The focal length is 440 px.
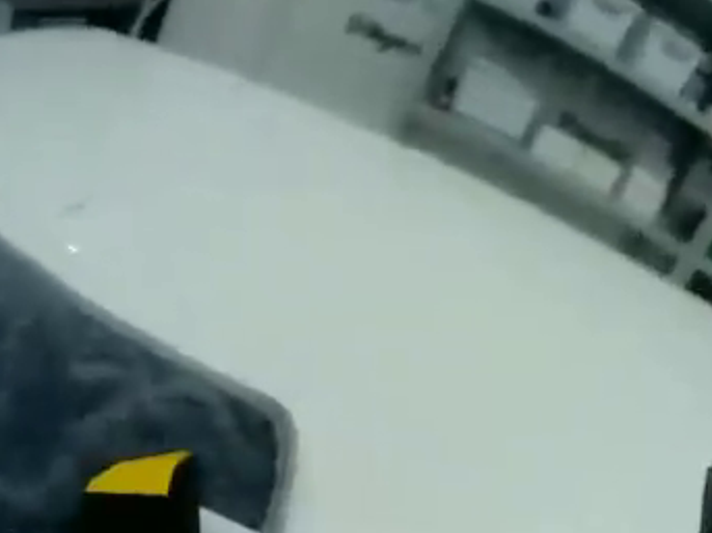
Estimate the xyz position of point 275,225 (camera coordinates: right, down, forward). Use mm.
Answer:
(-65, -32, 346)

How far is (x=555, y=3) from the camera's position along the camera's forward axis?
1547 mm

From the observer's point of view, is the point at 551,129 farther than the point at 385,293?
Yes

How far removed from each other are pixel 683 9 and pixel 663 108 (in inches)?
24.46

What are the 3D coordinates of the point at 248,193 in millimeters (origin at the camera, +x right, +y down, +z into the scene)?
(-95, -62, 373)

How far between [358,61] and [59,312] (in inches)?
93.22

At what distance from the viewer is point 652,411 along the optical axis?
11.63 inches

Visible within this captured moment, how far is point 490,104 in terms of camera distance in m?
1.85

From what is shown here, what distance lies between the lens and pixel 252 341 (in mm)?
231

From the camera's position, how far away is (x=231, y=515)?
0.461 ft

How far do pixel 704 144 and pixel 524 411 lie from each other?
2598 mm

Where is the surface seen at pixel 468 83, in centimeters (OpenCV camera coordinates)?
(48.4, -83.4, 183.6)

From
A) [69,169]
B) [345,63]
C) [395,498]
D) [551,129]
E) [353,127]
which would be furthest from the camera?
[345,63]

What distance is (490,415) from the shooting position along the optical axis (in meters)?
0.24

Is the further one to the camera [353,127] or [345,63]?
[345,63]

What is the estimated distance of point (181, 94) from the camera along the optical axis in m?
0.56

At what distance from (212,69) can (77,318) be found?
0.72 metres

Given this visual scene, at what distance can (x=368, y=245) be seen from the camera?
1.226ft

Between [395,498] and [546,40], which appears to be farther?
[546,40]

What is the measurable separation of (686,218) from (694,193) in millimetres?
165

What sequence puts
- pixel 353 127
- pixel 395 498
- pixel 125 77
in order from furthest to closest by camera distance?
pixel 353 127 > pixel 125 77 > pixel 395 498

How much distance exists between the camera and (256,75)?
93.40 inches

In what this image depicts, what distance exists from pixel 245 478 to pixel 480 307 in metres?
0.25
